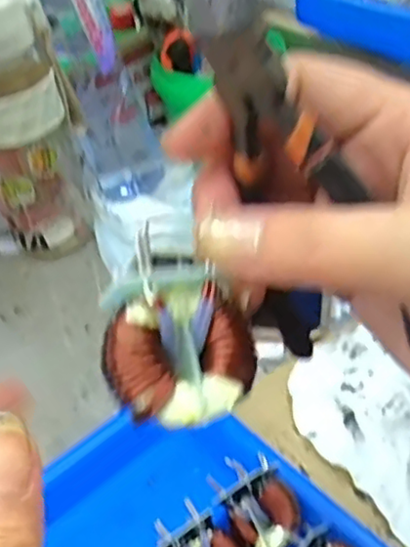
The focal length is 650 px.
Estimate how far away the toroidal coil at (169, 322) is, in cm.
17.9
